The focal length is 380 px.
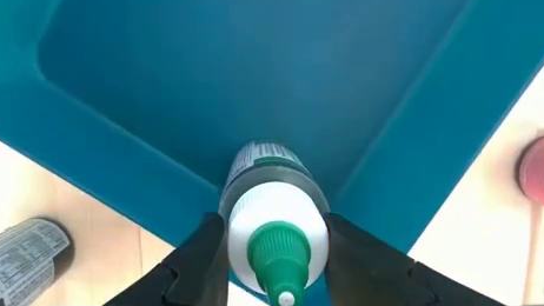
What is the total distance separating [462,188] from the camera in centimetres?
20.1

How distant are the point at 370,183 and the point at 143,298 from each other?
135 millimetres

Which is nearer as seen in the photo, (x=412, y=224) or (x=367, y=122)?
(x=412, y=224)

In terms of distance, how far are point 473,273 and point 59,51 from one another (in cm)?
23.9

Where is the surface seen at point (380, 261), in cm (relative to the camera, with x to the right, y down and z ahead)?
(2.1, 2.1, 7.6)

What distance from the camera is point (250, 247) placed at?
9.3cm

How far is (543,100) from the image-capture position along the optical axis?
0.197m

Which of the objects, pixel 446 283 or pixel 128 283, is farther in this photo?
pixel 128 283

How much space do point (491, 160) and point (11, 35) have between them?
0.771 feet

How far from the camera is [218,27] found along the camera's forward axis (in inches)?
7.17

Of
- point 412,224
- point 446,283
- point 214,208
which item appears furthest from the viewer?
point 214,208

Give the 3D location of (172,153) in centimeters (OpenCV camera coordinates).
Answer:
(-5.0, 0.0, 18.8)

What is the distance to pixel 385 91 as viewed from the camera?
0.622ft

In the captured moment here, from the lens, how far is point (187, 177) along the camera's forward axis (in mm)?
187

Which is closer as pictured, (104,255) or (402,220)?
(402,220)

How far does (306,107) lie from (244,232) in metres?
0.105

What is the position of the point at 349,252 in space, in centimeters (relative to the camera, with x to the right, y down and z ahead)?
(1.6, 2.1, 8.3)

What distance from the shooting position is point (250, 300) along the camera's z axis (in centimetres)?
20.2

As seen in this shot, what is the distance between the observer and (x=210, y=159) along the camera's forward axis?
0.621ft

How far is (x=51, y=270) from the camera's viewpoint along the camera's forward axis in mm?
169

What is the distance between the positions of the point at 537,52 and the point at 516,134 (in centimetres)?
8.2

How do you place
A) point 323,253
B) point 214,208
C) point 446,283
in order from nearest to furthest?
1. point 446,283
2. point 323,253
3. point 214,208

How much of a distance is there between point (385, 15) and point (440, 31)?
0.088ft
